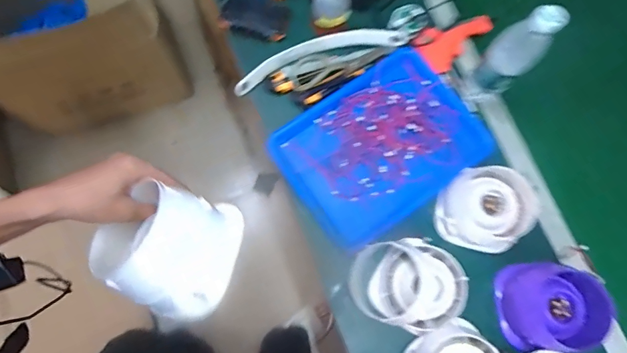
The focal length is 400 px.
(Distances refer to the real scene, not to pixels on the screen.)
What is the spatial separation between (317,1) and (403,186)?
356 millimetres

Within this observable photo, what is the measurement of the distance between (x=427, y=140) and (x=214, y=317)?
889 mm

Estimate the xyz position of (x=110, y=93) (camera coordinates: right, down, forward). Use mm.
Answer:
(-681, -279, 1352)

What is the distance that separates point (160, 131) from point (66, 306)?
77.9 centimetres

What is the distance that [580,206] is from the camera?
3.618 ft

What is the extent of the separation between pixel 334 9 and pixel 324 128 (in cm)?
20.9

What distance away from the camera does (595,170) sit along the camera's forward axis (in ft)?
3.518

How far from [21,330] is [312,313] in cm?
84.5

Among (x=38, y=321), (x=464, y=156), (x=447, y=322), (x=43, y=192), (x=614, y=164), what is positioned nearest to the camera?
(x=43, y=192)

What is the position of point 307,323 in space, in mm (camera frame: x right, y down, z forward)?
(-20, 463, 1264)

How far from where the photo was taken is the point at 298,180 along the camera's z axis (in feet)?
2.279

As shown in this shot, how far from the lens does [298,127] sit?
72.2cm

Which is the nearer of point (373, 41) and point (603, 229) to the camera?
point (373, 41)

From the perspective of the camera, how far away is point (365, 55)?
2.455ft

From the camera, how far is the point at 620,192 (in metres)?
1.044

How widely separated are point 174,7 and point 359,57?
1048 millimetres

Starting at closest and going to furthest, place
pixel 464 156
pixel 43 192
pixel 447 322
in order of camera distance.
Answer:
pixel 43 192 < pixel 447 322 < pixel 464 156

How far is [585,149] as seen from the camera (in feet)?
3.524

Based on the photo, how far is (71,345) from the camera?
3.044 ft

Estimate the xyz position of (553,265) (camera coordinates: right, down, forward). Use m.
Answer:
(0.375, 0.140, 0.629)

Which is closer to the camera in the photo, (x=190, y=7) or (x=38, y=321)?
(x=38, y=321)

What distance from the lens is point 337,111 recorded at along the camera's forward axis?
733 mm

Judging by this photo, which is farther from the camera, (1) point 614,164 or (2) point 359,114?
(1) point 614,164
